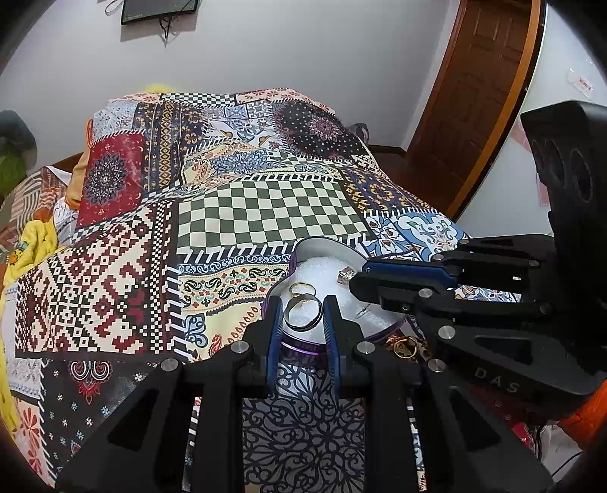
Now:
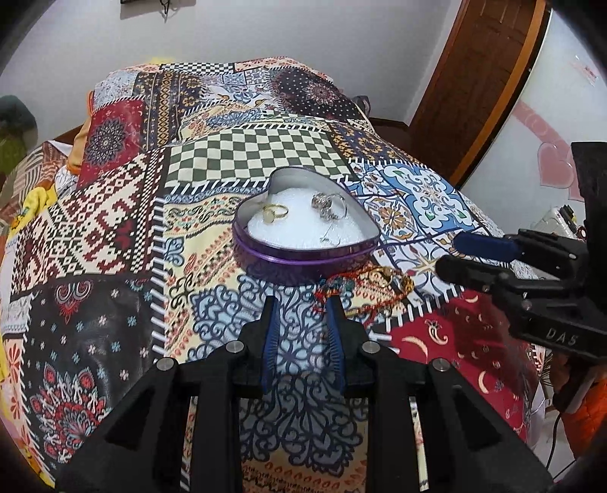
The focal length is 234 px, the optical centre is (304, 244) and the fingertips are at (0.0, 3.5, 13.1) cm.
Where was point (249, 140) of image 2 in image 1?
[262, 195]
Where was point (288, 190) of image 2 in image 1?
[311, 262]
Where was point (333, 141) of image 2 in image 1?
[346, 191]
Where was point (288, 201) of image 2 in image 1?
[313, 276]
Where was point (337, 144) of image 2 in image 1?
[350, 195]
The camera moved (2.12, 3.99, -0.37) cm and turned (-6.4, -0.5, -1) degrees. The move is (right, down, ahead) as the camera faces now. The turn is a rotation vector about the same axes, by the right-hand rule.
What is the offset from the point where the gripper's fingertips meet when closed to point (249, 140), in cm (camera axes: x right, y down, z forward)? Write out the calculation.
Match in image 1: (262, 195)
Lens distortion: too large to triangulate
Depth ≈ 25.3 cm
Right of the camera ≈ -6.5 cm
Down from the camera ≈ -12.4 cm
Offset = (right, down, depth) - fingertips = (-6.5, -12.4, 25.3) - (0.0, 3.5, 13.1) = (-6.5, -15.9, 12.2) cm
Would the fingertips close on that exact spot? no
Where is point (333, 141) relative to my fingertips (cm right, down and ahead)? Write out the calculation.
Match in image 1: (346, 191)
Lens distortion: too large to triangulate
Depth ≈ 30.5 cm
Right of the camera ≈ 4.0 cm
Down from the camera ≈ -14.6 cm
Offset = (right, down, depth) - fingertips = (4.0, -14.6, 30.5) - (0.0, 3.5, 13.1) = (4.0, -18.1, 17.4) cm
Would the fingertips close on that exact spot? no
